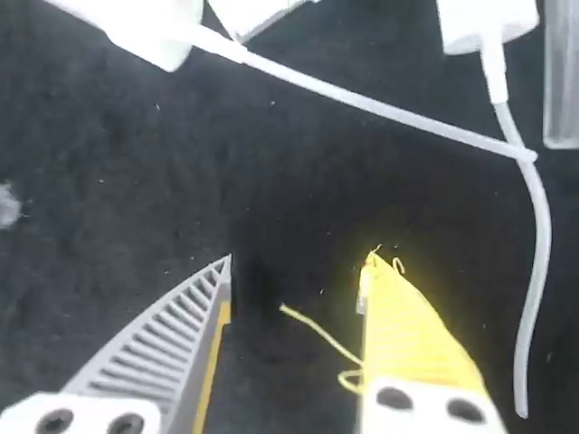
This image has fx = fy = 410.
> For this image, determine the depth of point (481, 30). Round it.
11cm.
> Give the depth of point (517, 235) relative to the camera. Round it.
13cm.
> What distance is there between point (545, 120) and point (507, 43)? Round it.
3cm.
